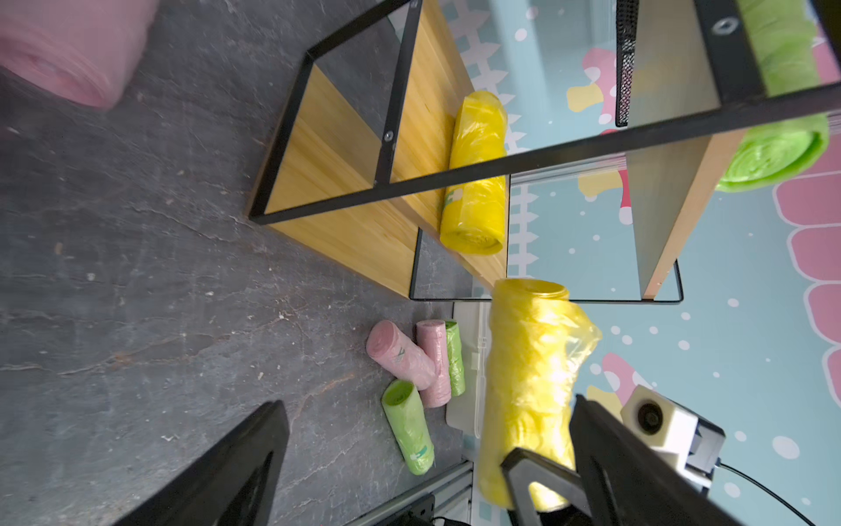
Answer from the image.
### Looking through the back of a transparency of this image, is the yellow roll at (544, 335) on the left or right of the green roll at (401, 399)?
Left

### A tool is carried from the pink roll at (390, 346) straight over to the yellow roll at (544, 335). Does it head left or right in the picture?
Right

